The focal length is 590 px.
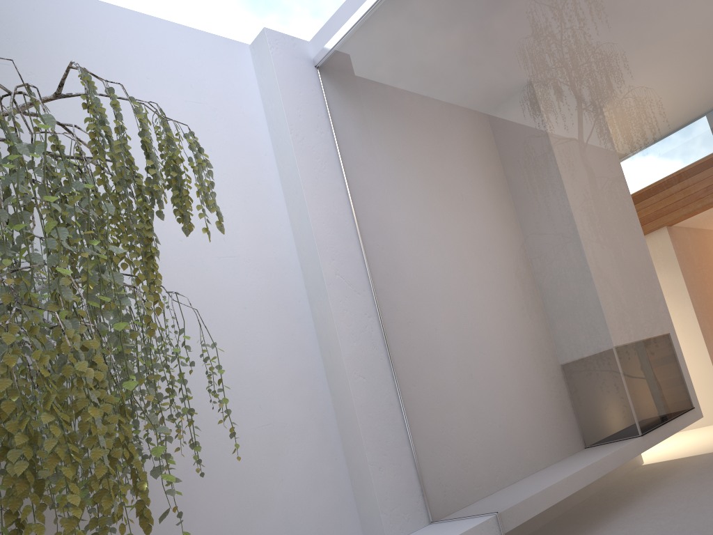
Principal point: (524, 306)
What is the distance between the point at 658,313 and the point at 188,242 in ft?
7.39

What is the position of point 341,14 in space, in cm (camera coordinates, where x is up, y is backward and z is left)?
(168, -337, 107)

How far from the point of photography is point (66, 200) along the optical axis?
155 cm

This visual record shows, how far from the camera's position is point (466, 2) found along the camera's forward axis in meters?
2.80

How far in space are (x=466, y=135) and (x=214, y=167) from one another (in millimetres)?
1363

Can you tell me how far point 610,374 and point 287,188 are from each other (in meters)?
2.14

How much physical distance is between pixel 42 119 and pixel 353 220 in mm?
2329

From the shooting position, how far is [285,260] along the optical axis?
321cm

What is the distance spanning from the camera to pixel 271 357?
2981mm

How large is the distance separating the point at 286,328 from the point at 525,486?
1.51 metres

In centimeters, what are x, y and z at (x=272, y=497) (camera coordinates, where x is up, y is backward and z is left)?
(-90, -277, 116)

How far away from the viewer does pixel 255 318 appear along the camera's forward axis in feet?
9.77

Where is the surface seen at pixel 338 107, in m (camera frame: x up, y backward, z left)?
(1.18, -3.45, 1.10)

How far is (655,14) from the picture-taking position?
7.30 ft

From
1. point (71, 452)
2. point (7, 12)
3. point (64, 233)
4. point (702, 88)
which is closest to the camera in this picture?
point (71, 452)

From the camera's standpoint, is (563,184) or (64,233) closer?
(64,233)

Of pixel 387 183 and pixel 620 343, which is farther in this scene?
pixel 387 183

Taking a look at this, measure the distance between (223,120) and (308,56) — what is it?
2.30ft

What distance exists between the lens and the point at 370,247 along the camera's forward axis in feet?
11.0

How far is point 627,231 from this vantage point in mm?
2347

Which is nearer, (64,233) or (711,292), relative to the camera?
(64,233)

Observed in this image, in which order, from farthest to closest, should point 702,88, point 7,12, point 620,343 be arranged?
point 7,12 → point 620,343 → point 702,88

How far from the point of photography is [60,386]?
105 centimetres
